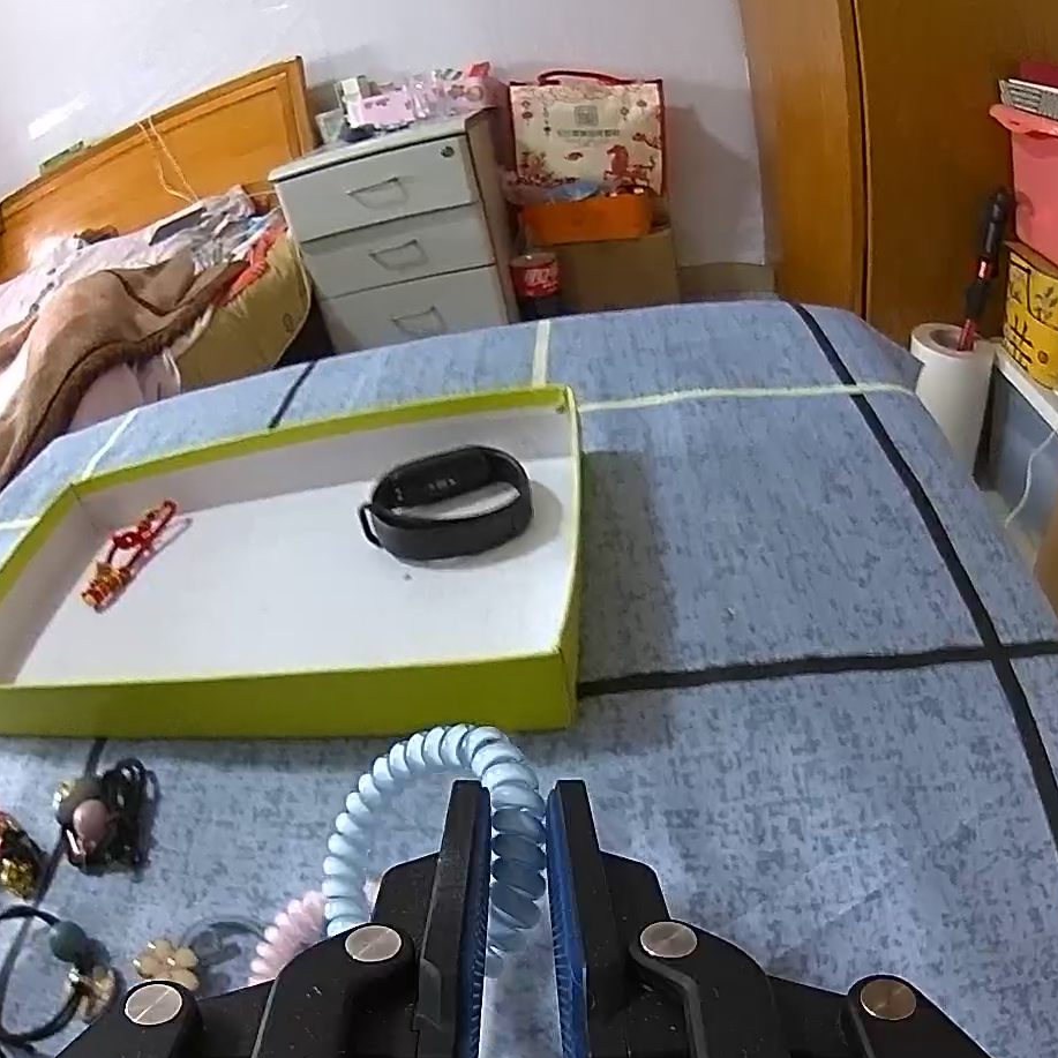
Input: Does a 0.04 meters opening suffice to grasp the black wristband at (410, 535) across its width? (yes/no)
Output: no
